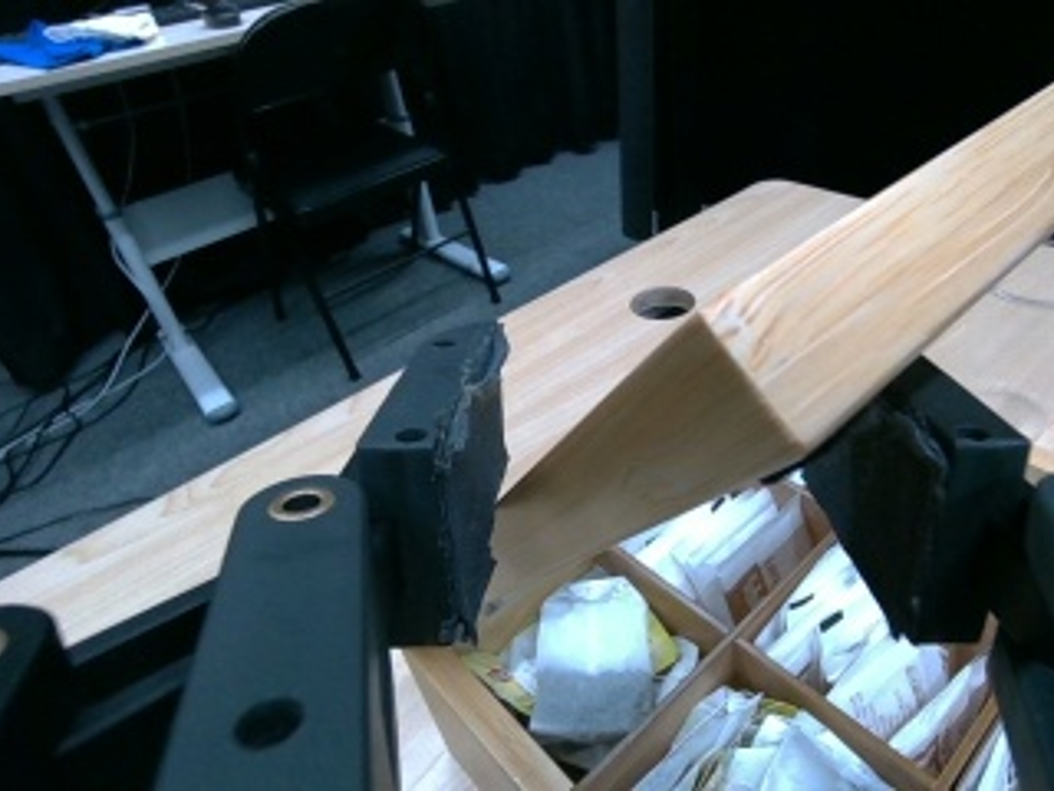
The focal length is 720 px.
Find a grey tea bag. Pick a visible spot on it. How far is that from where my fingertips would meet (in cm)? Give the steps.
Where the fingertips would meet: at (673, 408), depth: about 11.2 cm
Grey tea bag: at (591, 654), depth: about 24.2 cm
Forward = object depth - fingertip depth = 24.2 - 11.2 = 13.0 cm
Right of the fingertips: about -1.6 cm
Down from the fingertips: about 8.5 cm
Total distance = sqrt(forward^2 + right^2 + down^2) = sqrt(13.0^2 + (-1.6)^2 + 8.5^2) = 15.6 cm
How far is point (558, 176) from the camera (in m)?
2.667
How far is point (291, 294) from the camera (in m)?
2.077
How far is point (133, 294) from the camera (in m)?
1.893
